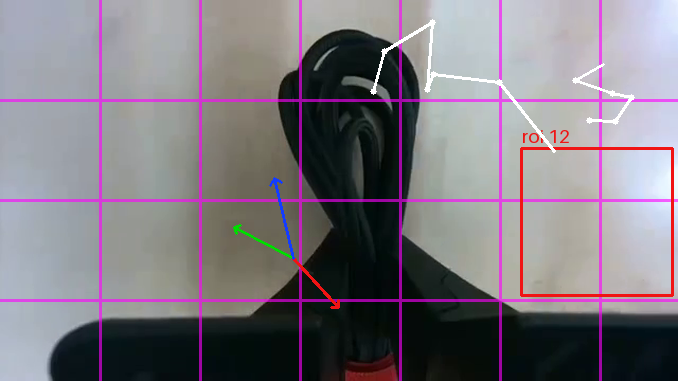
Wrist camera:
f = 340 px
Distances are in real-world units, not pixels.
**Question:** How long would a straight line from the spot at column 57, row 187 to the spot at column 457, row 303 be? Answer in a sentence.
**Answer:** Measured point to point, the spot at column 57, row 187 and the spot at column 457, row 303 are 11.5 cm apart.

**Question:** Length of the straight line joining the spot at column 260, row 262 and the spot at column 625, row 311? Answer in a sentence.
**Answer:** A straight line from the spot at column 260, row 262 to the spot at column 625, row 311 would be 11.9 cm long.

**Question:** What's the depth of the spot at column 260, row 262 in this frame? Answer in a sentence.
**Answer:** Measured from the camera, the spot at column 260, row 262 is 10.6 cm away.

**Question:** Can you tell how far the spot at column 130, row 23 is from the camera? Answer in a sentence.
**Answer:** The spot at column 130, row 23 lies at roughly 10.1 cm from the camera.

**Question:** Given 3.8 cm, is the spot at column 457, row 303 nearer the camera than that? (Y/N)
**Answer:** N.

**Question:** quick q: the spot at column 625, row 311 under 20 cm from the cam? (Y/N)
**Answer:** Y.

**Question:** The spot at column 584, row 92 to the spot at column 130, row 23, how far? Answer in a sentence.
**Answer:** The segment joining the spot at column 584, row 92 and the spot at column 130, row 23 has a length of 14.1 cm.

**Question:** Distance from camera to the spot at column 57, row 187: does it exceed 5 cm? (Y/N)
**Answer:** Y.

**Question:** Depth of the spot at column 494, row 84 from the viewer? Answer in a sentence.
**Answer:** From the lens, the spot at column 494, row 84 is about 10.7 cm away.

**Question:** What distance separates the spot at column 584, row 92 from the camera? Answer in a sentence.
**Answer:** By my estimate, the spot at column 584, row 92 is 10.9 cm from the camera.

